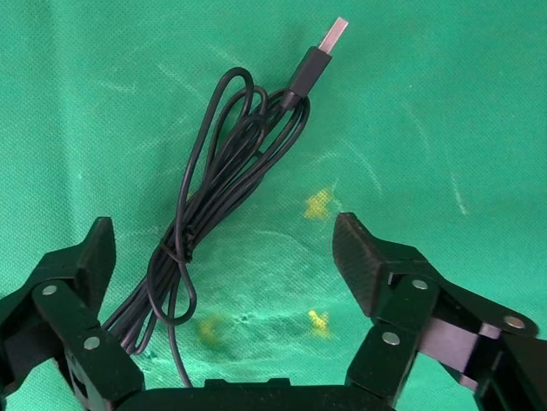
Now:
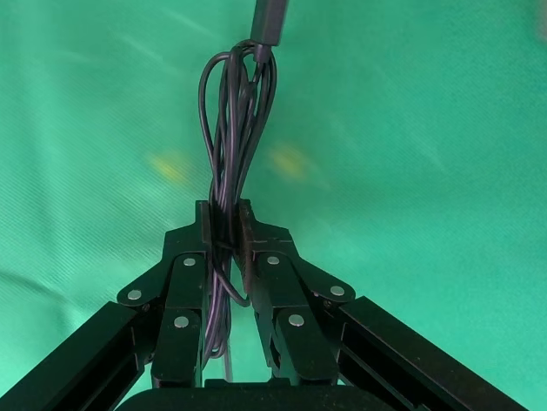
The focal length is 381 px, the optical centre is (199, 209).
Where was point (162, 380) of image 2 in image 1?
on the gripper
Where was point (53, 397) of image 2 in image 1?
on the gripper
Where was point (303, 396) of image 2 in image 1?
on the gripper
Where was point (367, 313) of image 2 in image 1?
on the gripper
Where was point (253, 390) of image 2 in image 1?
on the gripper
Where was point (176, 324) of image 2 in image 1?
on the gripper
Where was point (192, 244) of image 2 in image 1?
on the gripper
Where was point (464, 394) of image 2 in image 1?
on the gripper
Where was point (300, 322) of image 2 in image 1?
on the gripper
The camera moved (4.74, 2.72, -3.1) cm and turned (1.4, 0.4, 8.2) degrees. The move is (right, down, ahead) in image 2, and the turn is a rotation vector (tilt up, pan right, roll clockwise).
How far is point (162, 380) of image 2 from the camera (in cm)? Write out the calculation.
Match in image 1: it moves with the camera, so can't triangulate
Depth by eye ≈ 7.4 cm
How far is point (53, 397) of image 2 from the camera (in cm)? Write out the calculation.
Match in image 1: it moves with the camera, so can't triangulate
Depth by eye ≈ 7.1 cm
